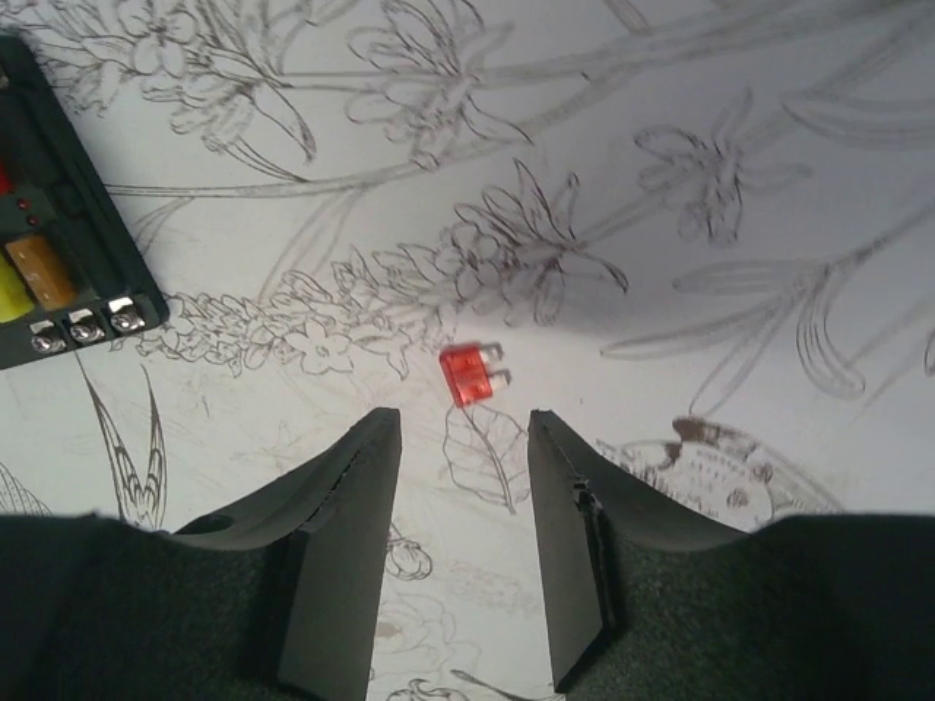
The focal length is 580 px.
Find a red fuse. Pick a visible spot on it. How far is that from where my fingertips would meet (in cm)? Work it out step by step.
Where the fingertips would meet: at (450, 423), depth ≈ 14.9 cm
Red fuse: at (472, 383), depth ≈ 18.5 cm
Forward = object depth − fingertip depth = 18.5 − 14.9 = 3.6 cm
Right of the fingertips ≈ 0.6 cm
Down from the fingertips ≈ -0.8 cm
Straight-line distance = √(forward² + right² + down²) = √(3.6² + 0.6² + (-0.8)²) = 3.7 cm
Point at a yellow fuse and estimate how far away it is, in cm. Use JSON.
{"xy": [15, 298], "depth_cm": 15.6}
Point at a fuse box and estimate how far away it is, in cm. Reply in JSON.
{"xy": [79, 288], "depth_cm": 16.0}
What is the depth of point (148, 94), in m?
0.156
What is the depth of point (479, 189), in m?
0.160
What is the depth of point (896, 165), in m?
0.149
